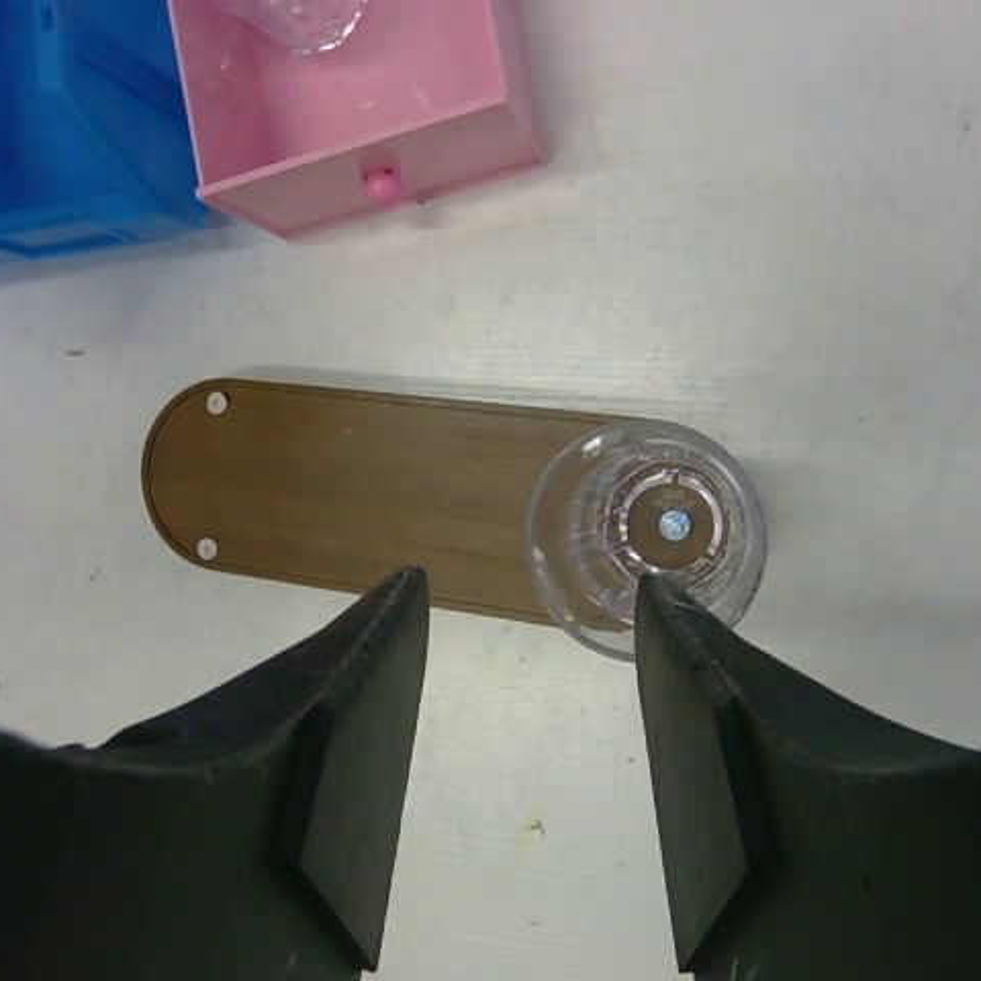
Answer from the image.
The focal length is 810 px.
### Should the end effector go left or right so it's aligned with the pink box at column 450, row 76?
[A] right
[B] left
[B]

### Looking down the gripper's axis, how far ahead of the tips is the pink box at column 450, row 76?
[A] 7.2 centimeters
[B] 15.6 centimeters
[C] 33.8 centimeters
[C]

